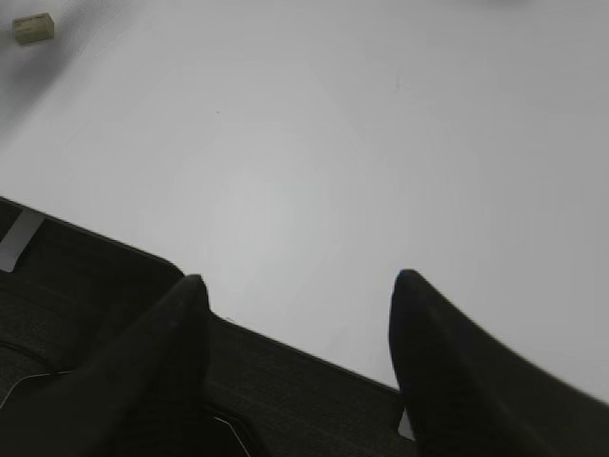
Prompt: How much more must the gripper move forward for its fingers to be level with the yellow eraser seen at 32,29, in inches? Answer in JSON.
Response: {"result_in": 13.7}

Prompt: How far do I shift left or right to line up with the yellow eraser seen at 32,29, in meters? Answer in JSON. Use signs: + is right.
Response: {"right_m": -0.229}

